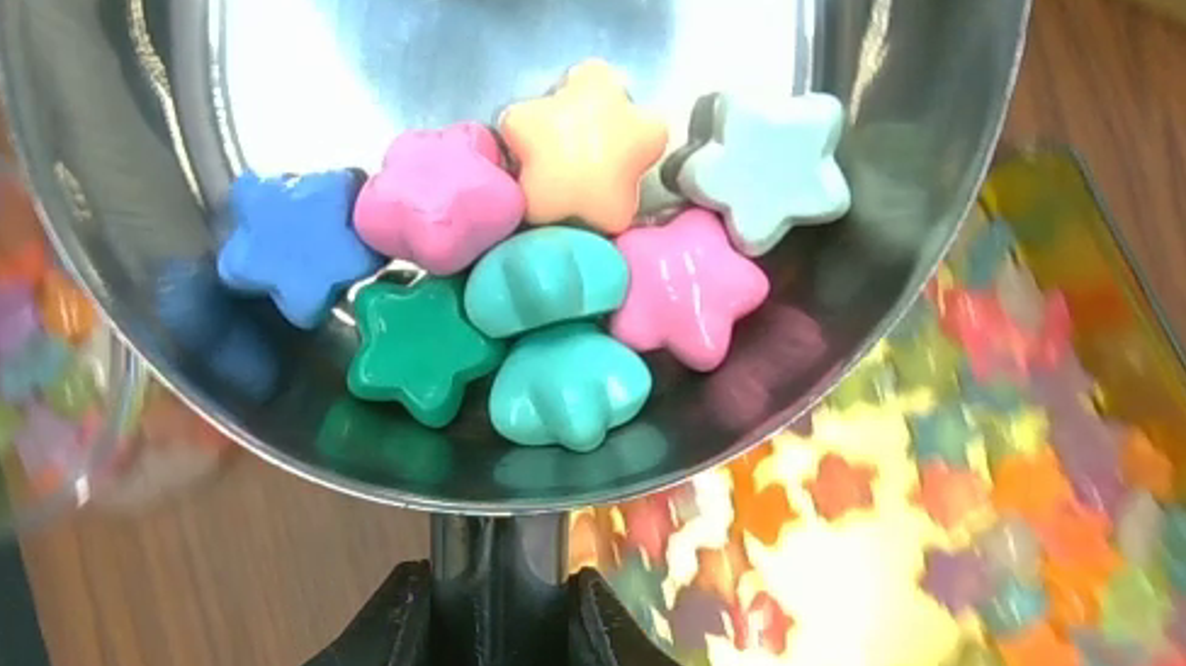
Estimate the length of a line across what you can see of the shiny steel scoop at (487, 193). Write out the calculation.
Real size ≈ 10.8 cm
Edge pixels: (37, 193), (973, 193)
Size in the image = 973 - 37 = 936 px
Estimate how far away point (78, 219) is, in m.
0.111
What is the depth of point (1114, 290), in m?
0.248
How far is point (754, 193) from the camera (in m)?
0.123
